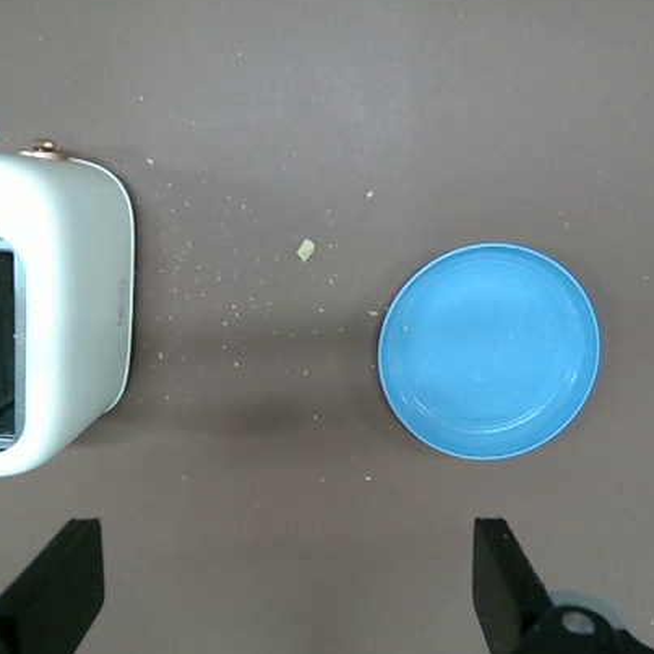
### Quick one: gripper-relative move to the toaster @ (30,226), all three components? Use a full sentence.
The TCP reaches the toaster after a tool-frame translation of 183 mm left, 85 mm up and 247 mm forward.

### How far are the gripper fingertips from the blue plate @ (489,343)? Use a full sentence.
The distance separating the blue plate from the fingertips is 440 mm.

